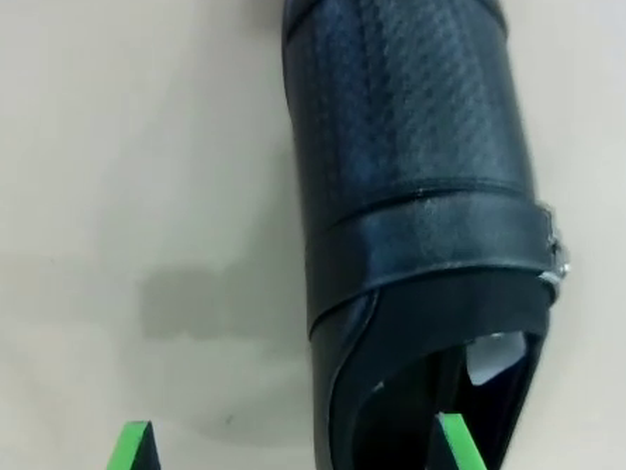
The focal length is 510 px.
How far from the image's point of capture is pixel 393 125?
141 millimetres

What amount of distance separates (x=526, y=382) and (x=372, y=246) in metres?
0.07

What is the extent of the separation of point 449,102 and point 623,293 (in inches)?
7.05

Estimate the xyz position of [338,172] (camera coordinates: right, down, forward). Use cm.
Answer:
(0.7, -1.8, 14.6)

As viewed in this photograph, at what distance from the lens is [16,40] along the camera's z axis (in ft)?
0.56

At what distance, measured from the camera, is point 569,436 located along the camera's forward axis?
0.873 feet

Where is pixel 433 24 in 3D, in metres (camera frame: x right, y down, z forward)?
(0.037, -0.065, 0.145)

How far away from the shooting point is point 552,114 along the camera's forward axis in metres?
0.21

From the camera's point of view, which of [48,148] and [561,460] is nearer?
[48,148]

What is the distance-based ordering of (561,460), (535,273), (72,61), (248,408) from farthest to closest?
1. (561,460)
2. (248,408)
3. (72,61)
4. (535,273)

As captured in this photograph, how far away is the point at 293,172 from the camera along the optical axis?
0.20 meters

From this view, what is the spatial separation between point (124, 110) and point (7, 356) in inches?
4.99

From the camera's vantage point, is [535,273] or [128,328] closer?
[535,273]

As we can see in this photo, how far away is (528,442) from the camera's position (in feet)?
0.86

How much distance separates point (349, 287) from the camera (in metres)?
0.13

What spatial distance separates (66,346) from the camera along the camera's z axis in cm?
20.7

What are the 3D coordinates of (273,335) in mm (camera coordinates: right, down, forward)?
(-17, 44, 219)

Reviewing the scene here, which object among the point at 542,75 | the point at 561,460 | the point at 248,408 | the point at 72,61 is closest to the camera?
the point at 72,61

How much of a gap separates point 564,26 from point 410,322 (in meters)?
0.17

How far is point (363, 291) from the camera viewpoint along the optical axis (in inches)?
5.12

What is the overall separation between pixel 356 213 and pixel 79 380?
15.8 cm

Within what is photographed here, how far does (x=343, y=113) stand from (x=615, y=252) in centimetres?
17.8

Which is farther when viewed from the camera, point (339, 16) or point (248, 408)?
point (248, 408)
